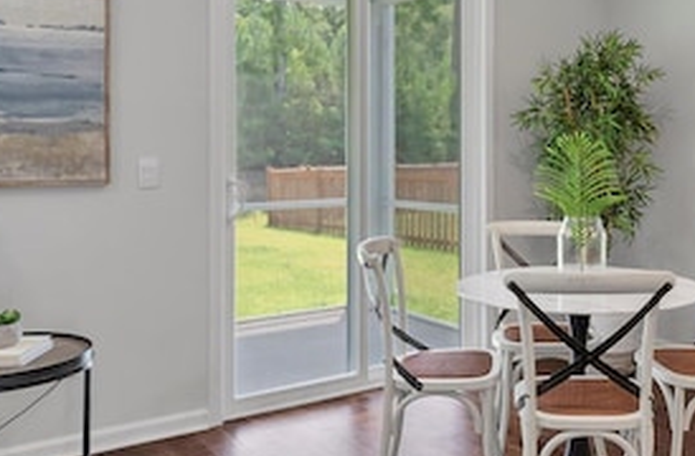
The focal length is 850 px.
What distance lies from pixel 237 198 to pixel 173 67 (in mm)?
648

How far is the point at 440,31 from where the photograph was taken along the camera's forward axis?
460 centimetres

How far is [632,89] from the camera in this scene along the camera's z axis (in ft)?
14.6

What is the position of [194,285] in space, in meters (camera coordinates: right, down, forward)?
(-0.63, 0.24, 3.96)

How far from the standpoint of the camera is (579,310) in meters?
2.58

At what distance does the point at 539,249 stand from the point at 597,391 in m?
2.26

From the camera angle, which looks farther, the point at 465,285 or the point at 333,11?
the point at 333,11

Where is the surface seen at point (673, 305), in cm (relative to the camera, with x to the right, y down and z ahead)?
(105, 26, 264)

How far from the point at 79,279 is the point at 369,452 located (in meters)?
1.35

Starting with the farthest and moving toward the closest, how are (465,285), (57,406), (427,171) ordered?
(427,171)
(57,406)
(465,285)

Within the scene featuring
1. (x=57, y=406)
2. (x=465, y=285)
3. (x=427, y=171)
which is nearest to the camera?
(x=465, y=285)

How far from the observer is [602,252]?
3.16m

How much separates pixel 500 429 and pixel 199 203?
1626 mm

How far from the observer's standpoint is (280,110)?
4.17m

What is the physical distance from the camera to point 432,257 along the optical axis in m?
4.69

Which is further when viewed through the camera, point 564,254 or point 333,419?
point 333,419

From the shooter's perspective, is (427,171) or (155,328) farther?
(427,171)

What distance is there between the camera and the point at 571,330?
116 inches

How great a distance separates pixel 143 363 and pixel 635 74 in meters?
2.95

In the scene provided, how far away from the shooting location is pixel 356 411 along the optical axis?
13.6 feet

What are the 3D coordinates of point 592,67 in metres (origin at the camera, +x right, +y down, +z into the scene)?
(1.31, -0.87, 4.41)

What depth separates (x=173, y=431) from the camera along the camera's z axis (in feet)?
13.0

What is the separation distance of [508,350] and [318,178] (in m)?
1.63
